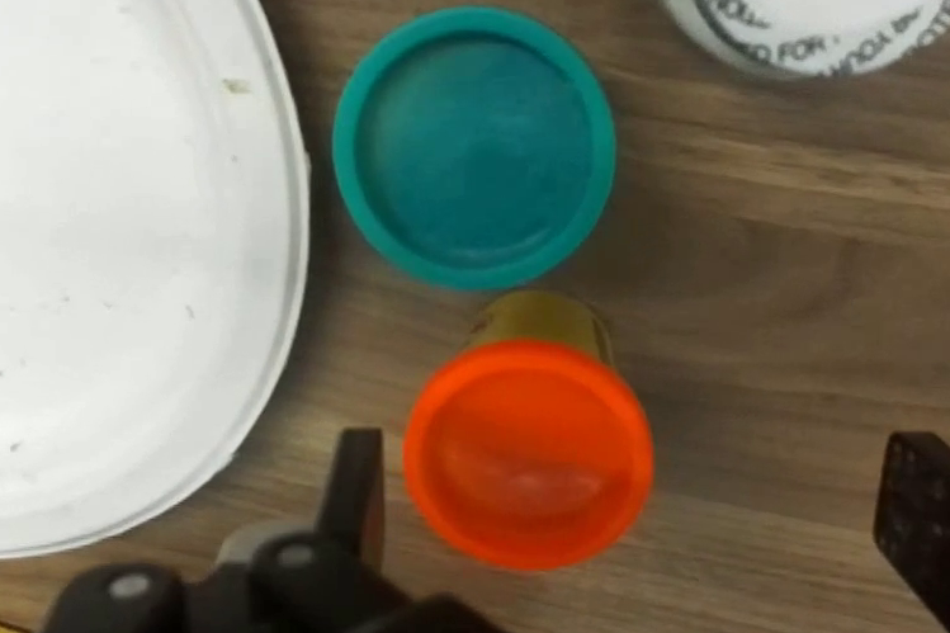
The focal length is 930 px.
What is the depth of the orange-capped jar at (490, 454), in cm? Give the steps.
Physical span ~ 4.6 cm
Endpoints: (409, 495), (628, 386)
Apparent span = sqrt((628 - 409)**2 + (495 - 386)**2) = 245 px
Distance from the camera = focal length * physical span / apparent span = 930 * 4.6 / 245 = 17.5 cm
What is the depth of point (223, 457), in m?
0.237
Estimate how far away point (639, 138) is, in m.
0.214
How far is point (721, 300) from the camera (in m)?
0.227
